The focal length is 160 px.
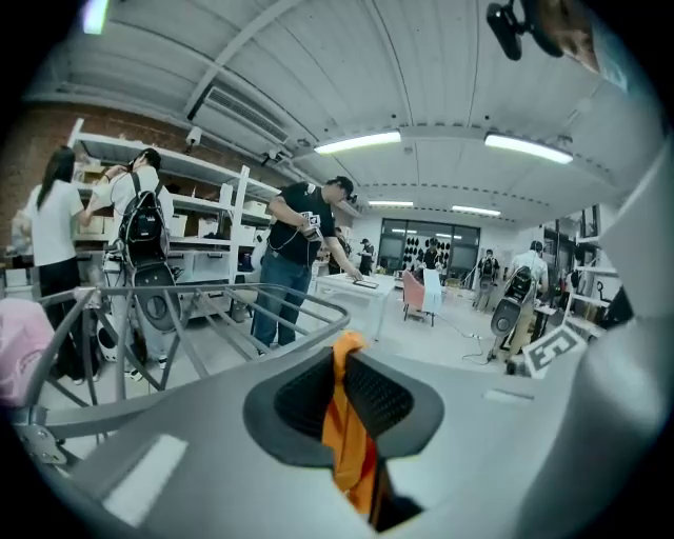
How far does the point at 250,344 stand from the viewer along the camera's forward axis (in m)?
1.413

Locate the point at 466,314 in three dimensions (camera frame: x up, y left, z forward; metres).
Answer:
(-1.041, -2.976, 2.976)

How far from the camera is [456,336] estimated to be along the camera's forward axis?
6.576ft

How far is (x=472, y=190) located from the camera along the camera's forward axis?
266.4 centimetres

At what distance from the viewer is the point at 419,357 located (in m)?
1.513

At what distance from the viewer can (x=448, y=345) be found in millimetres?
1750

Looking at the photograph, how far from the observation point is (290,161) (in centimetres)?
244.9

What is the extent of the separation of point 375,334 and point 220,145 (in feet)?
11.585

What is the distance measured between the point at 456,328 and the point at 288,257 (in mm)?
2896

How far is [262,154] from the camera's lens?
2196 mm

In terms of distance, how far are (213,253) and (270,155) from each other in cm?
163.9

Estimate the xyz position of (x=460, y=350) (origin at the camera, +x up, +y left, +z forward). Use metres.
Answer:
(-1.061, -1.624, 1.624)

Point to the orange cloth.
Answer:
[349,436]

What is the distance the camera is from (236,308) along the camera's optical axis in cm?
176.6

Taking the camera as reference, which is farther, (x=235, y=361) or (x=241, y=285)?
(x=235, y=361)

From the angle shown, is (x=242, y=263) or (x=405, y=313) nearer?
(x=242, y=263)

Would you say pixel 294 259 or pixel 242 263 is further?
pixel 242 263

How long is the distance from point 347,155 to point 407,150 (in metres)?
1.078
